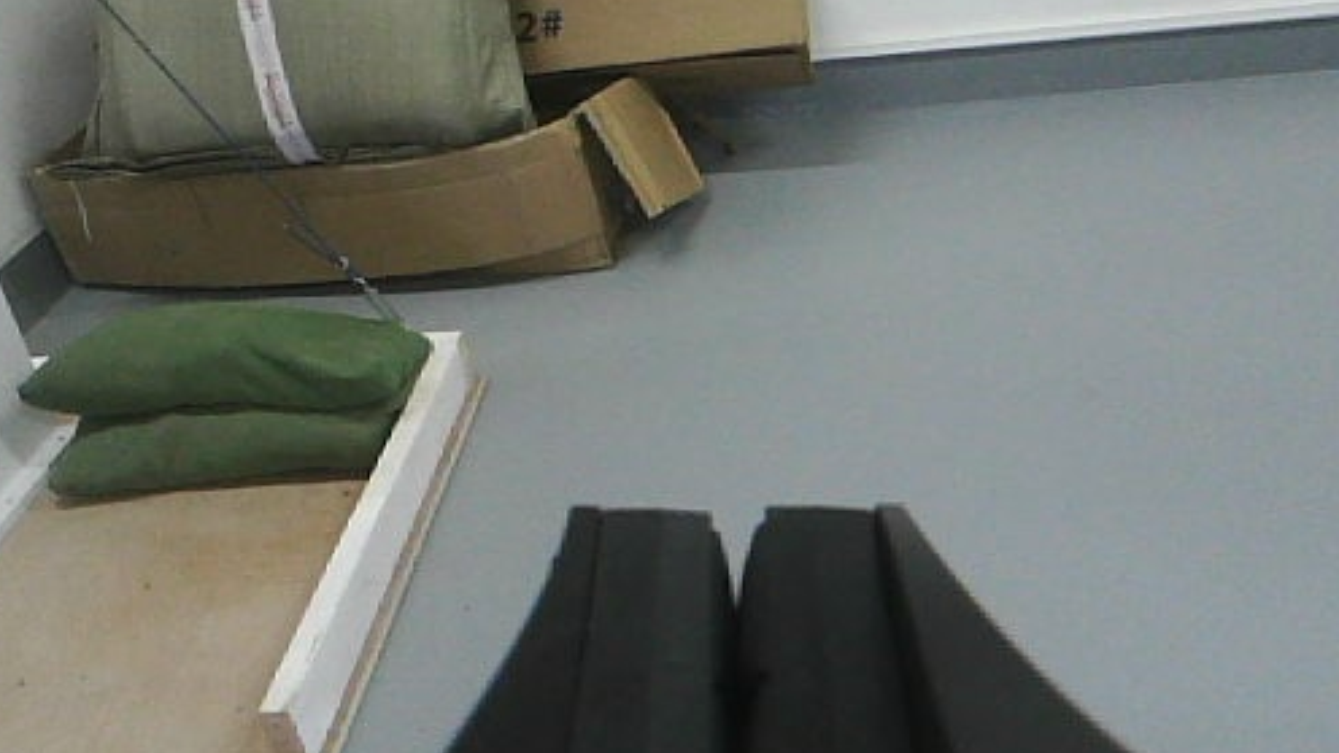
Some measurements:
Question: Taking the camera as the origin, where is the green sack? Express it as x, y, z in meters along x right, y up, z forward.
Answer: (-0.666, -0.124, 1.615)

